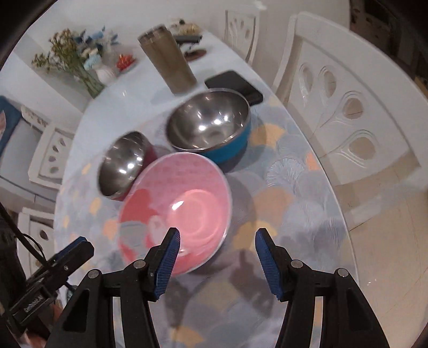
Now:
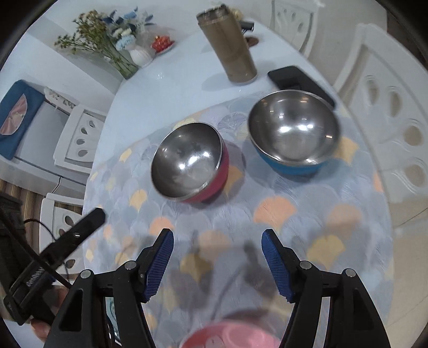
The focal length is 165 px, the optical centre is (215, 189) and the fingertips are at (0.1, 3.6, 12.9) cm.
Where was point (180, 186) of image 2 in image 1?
[118, 187]
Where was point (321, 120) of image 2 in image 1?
[235, 111]
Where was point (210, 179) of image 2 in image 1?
[135, 176]
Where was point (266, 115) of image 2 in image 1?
[183, 117]
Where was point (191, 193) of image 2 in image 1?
[121, 190]
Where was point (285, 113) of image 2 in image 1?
[202, 112]
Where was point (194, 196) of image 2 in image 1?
[122, 192]
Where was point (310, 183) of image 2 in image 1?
[232, 172]
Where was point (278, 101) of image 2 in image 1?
[195, 103]
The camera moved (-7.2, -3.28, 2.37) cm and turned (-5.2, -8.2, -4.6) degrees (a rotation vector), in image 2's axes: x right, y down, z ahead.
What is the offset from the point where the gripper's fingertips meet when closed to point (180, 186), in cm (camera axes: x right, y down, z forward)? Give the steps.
Match in image 1: (118, 187)
Lens distortion: too large to triangulate
Depth: about 25.2 cm
Right of the camera: about -5.5 cm
Down from the camera: about -0.4 cm
Offset = (right, down, depth) - fingertips = (-5.5, -0.4, 25.2) - (0.1, 3.6, 12.9) = (-5.6, -4.0, 12.3) cm
Between the fingers? no
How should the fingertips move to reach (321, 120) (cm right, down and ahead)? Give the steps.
Match in image 1: (235, 111)
Lens distortion: too large to triangulate
Depth: about 16.4 cm
Right of the camera: about 13.5 cm
Down from the camera: about -8.8 cm
Offset = (right, down, depth) - fingertips = (13.5, -8.8, 16.4) - (0.1, 3.6, 12.9) = (13.4, -12.4, 3.5) cm
Between the fingers? no
